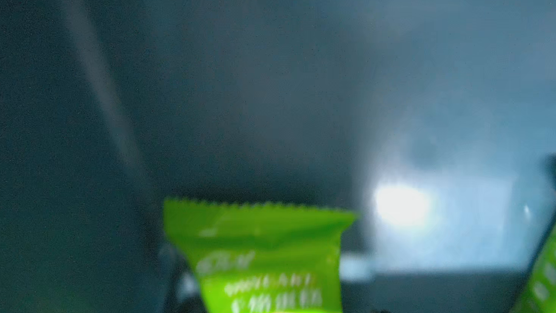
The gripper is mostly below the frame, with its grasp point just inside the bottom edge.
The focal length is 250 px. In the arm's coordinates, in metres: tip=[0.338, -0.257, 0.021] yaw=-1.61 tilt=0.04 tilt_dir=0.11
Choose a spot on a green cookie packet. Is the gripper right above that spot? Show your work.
Green cookie packet: pixel (269, 287)
Spot straight below the gripper: (282, 310)
Error right in the picture ≈ -0.005 m
Error up in the picture ≈ 0.019 m
Picture right, in the arm's axes = (cos(yaw), sin(yaw)) = (cos(-1.61), sin(-1.61)) = (-0.039, -0.999)
Picture up, in the arm's axes = (-sin(yaw), cos(yaw)) = (0.999, -0.039)
Move = error right * picture right + error up * picture up = -0.005 * (-0.039, -0.999) + 0.019 * (0.999, -0.039) = (0.019, 0.004) m
Goal = tip + move = (0.338, -0.257) + (0.019, 0.004) = (0.357, -0.253) m
Length of the move = sqrt(0.019^2 + 0.004^2) = 0.019 m
Lined up (within 0.02 m)? 0.019 < 0.02, so yes
